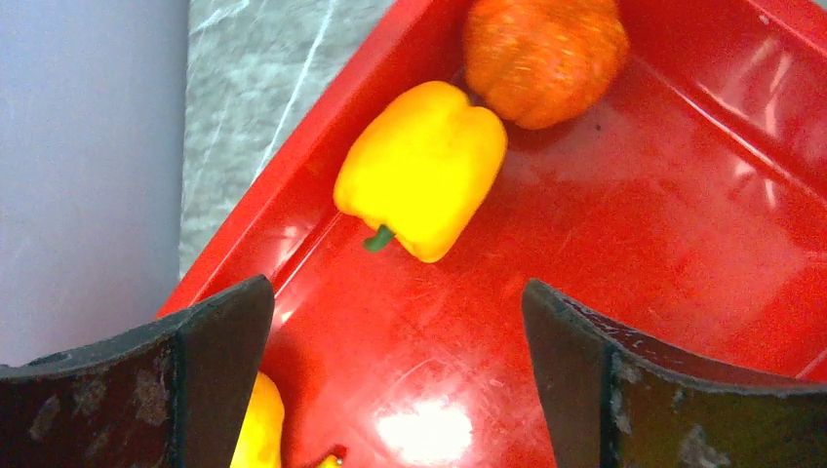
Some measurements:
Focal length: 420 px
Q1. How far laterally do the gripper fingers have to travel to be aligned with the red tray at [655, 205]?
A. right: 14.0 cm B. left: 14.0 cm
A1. A

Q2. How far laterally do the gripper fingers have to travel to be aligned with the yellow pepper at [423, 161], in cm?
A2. Right: 1.0 cm.

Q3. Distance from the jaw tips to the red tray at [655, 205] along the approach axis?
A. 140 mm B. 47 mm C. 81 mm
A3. C

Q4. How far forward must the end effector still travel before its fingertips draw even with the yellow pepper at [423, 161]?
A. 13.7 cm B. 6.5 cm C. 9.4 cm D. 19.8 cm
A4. B

